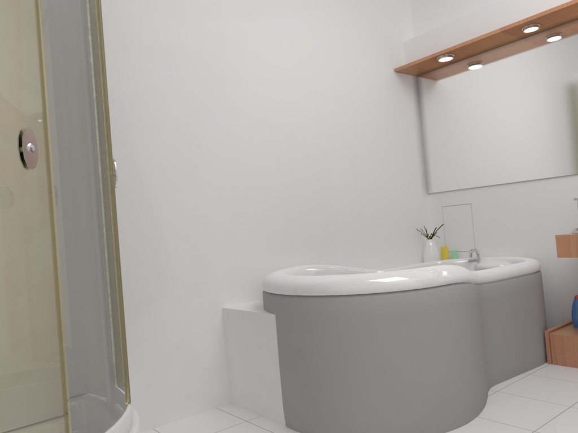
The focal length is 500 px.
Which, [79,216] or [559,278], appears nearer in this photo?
[79,216]

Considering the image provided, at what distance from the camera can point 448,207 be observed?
3.61m

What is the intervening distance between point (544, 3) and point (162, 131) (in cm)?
229

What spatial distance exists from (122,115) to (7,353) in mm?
1373

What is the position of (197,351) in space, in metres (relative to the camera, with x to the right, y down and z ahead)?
(-0.45, 0.66, 2.46)

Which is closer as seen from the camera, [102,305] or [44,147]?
[44,147]

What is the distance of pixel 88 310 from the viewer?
209cm

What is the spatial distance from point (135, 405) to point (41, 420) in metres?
1.05

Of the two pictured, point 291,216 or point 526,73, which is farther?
point 526,73

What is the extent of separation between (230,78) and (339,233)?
1148mm

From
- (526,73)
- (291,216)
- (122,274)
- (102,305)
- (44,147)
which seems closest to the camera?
(44,147)

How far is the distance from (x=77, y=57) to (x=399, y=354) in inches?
70.1

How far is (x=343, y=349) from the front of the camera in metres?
1.98

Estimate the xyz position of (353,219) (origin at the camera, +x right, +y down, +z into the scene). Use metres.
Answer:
(0.42, 0.02, 3.22)

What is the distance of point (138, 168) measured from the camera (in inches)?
92.1

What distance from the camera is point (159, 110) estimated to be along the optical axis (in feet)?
7.97

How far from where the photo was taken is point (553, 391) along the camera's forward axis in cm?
234

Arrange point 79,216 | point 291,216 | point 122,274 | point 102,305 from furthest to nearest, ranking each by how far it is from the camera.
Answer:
1. point 291,216
2. point 122,274
3. point 79,216
4. point 102,305

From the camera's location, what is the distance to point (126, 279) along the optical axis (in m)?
2.27

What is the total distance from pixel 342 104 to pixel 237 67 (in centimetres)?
81

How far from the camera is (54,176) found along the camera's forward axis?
2097 mm

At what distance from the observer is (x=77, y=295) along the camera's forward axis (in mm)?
2118

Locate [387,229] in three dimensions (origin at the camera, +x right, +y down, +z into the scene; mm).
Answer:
(673, 91, 3419)
